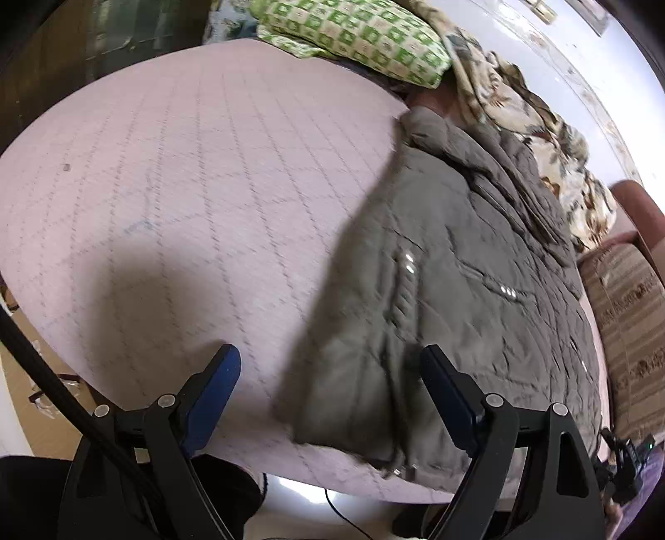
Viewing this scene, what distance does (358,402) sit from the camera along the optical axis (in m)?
0.10

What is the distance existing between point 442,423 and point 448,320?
0.06m

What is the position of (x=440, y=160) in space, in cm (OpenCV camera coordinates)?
(14.2, -15.1, 28.7)

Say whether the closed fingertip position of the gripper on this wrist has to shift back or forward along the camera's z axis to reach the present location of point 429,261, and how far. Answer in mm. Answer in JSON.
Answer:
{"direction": "forward", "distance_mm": 26}

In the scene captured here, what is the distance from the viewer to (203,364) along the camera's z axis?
10.8 centimetres

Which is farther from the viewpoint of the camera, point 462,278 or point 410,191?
point 410,191

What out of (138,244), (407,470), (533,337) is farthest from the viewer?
(533,337)

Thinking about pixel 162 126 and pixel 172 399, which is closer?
pixel 172 399

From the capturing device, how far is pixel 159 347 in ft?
0.33

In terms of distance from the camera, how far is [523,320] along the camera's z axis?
0.18 meters

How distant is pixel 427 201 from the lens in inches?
7.77

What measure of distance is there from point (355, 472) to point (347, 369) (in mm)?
66

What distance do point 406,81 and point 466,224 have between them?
19.75 inches

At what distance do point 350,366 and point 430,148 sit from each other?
0.31 m

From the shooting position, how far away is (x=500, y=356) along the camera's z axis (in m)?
0.14

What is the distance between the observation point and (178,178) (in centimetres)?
15.0

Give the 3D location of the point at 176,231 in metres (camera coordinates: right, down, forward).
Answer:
(-0.093, -0.027, 0.132)

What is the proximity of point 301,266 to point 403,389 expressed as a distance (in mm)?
91

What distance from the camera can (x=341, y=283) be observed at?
142 mm

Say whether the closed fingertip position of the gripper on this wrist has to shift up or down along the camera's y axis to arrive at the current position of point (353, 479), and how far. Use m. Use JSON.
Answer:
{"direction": "down", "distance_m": 0.074}

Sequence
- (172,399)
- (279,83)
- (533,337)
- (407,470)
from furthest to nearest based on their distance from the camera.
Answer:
(279,83) > (533,337) > (407,470) > (172,399)

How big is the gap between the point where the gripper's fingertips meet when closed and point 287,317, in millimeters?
27

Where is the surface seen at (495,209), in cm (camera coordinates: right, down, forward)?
(22.7, -9.4, 29.3)

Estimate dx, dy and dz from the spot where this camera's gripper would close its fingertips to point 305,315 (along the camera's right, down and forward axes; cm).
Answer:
(-1.4, -1.4, 1.0)

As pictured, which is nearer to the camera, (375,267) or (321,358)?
(321,358)

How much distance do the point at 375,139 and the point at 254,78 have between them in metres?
0.22

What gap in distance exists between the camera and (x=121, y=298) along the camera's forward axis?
102mm
